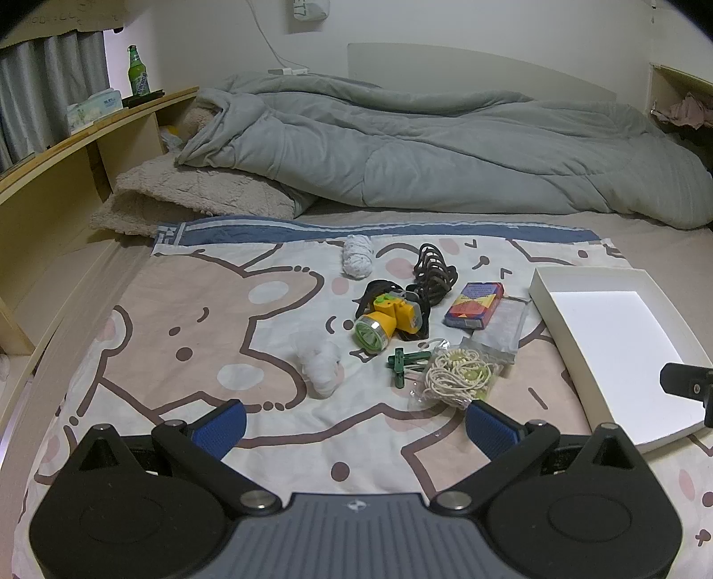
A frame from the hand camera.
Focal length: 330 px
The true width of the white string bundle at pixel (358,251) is 0.05 meters.
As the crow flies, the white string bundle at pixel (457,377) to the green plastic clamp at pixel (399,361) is 0.07 meters.
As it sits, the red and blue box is 0.03 meters tall.
